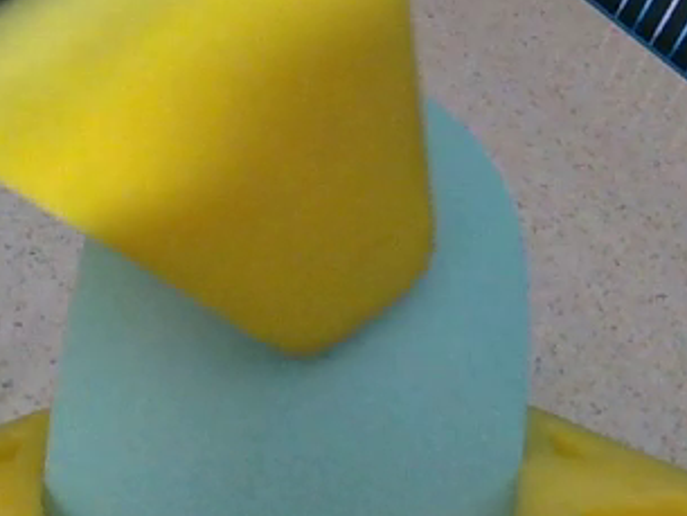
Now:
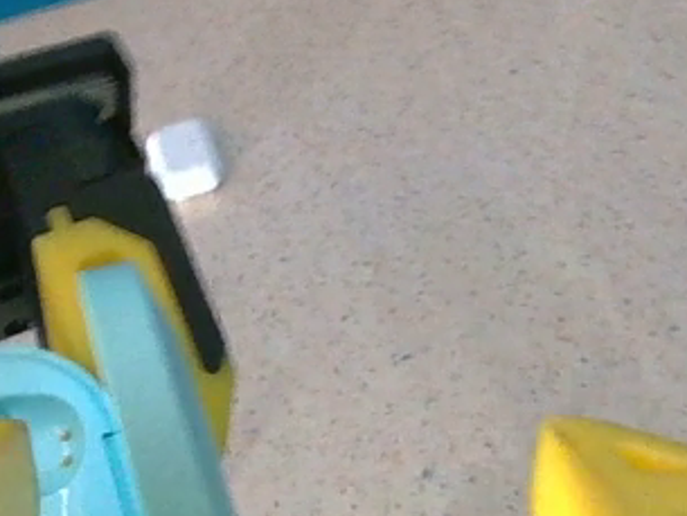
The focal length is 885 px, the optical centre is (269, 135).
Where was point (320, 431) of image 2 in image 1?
hidden
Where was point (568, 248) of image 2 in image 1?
hidden
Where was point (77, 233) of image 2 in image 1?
out of view
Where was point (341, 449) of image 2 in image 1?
hidden
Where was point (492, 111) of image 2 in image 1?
hidden
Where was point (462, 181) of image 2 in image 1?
hidden
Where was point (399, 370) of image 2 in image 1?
hidden
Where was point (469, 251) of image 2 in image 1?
hidden
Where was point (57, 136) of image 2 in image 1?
out of view
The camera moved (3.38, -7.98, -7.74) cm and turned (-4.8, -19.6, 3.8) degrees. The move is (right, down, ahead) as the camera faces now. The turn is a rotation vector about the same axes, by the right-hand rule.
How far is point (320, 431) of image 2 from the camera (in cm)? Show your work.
In image 1: hidden, so can't triangulate
Estimated depth ≈ 45.1 cm
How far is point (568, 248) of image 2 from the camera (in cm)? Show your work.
In image 1: hidden, so can't triangulate
Estimated depth ≈ 50.8 cm
